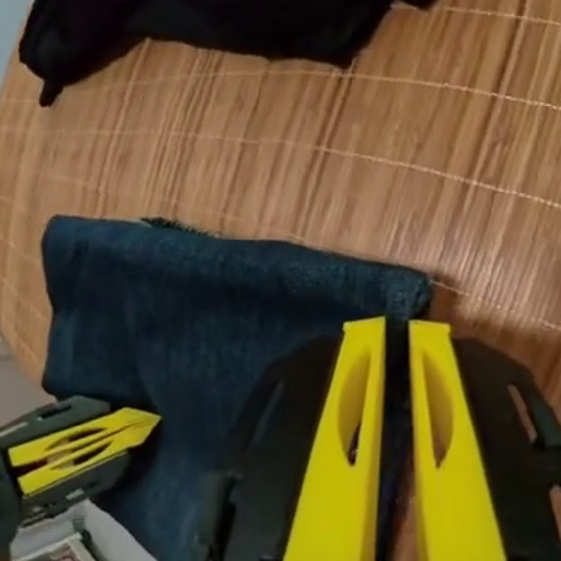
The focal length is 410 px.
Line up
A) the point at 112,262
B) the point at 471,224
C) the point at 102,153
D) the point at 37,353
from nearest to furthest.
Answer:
the point at 471,224 → the point at 112,262 → the point at 102,153 → the point at 37,353

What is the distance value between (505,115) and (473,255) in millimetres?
106

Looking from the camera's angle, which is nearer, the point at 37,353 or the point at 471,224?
the point at 471,224

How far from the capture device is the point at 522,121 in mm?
243

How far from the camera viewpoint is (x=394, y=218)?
302 mm

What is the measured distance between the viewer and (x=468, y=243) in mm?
265

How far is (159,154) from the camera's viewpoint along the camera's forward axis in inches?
19.63

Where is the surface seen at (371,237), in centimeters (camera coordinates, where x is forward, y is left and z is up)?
(31.4, -7.0, 3.5)

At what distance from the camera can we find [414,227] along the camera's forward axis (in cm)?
29.2

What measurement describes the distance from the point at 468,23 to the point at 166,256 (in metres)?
0.292

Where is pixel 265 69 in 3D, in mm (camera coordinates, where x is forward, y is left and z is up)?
(396, 25, 215)

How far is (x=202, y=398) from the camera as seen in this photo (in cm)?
31.8

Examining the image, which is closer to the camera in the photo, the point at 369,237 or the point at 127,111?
the point at 369,237

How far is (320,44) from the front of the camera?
0.329m

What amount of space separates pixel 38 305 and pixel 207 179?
530 mm

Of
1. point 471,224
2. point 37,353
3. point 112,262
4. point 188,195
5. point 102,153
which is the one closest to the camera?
point 471,224

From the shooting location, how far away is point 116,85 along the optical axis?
0.592 m

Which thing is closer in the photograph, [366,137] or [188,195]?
[366,137]

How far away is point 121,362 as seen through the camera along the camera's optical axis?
390mm

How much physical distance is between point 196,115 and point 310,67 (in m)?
0.155

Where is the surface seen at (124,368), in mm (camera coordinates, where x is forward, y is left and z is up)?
(389, 157, -80)

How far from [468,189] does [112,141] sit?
0.515 metres

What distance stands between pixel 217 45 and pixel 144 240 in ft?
0.828
